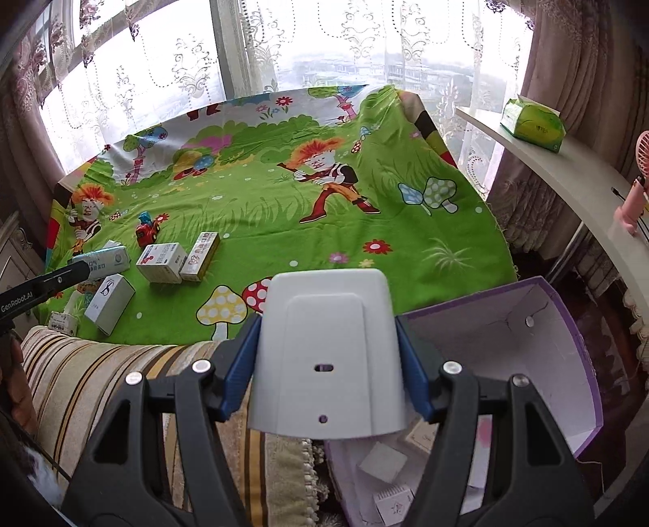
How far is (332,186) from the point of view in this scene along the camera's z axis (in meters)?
0.42

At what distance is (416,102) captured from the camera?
362 millimetres

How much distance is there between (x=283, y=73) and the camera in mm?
550

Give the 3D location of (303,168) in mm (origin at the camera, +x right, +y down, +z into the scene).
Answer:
(-50, -165, 470)

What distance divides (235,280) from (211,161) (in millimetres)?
392

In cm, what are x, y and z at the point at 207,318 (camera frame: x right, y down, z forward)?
(-13.7, 7.5, 25.2)

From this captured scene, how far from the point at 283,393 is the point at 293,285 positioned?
51 millimetres

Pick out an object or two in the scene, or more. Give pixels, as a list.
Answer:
- purple box (568,324)
- green tissue pack (531,122)
- curved white shelf (568,174)

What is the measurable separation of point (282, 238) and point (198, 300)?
0.453ft

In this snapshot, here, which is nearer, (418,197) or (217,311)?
(217,311)

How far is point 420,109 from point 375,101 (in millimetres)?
144

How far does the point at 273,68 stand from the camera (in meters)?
0.54

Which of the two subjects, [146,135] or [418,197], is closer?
[418,197]

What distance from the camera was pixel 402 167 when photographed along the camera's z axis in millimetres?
387

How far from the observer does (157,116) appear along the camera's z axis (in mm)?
540

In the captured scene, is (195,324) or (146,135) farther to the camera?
(146,135)

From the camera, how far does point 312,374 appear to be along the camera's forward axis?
0.275 ft

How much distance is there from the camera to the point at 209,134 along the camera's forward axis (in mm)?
550
